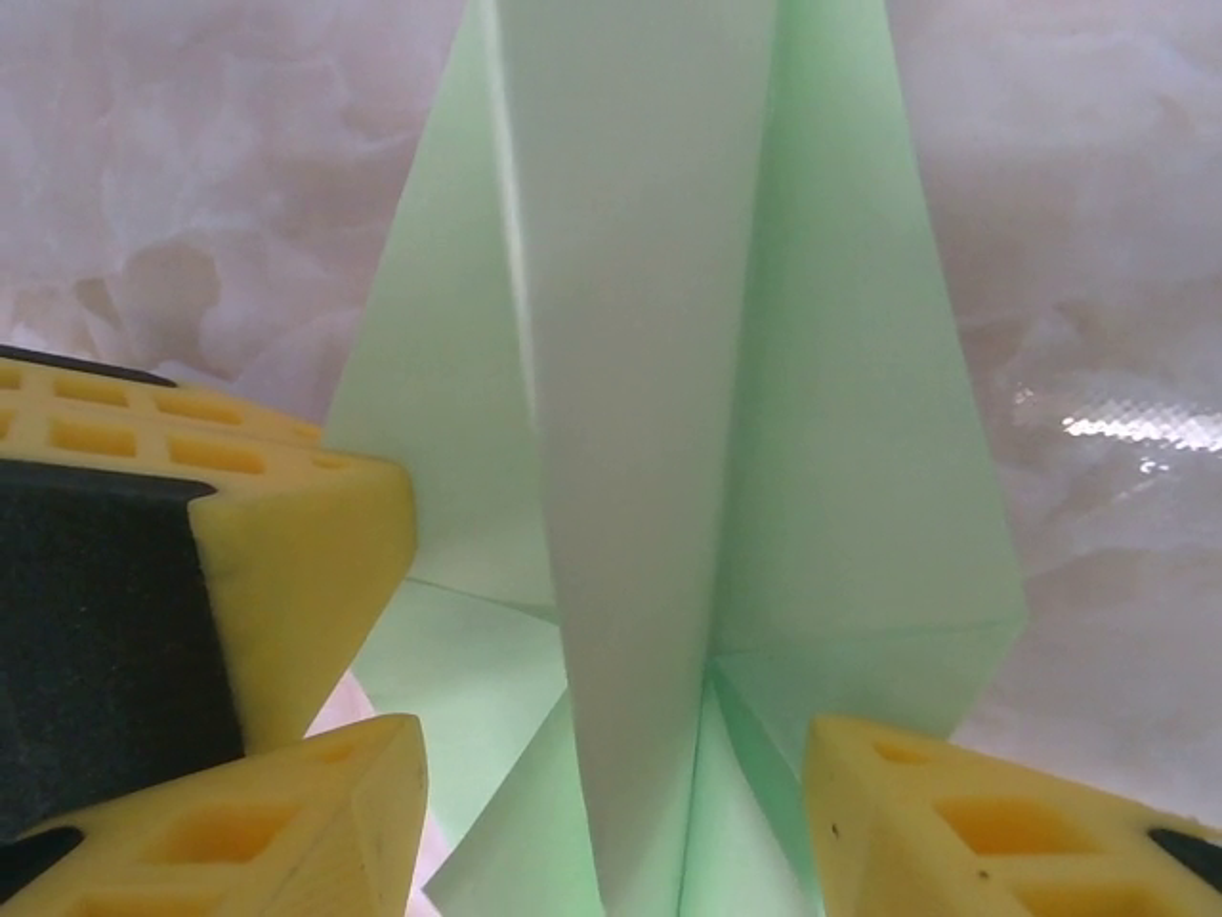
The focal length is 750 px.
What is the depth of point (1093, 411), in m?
0.100
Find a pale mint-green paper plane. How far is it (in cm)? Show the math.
Pixel: (728, 482)
Edges: (417, 484), (974, 416)
Span in pixels = sqrt((974 - 417)^2 + (484 - 416)^2) = 561 px
Real span ≈ 7.9 cm
Distance = focal length * real span / span in pixels = 750 * 7.9 / 561 = 10.6 cm
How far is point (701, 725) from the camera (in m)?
0.112
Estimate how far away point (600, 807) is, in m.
0.107
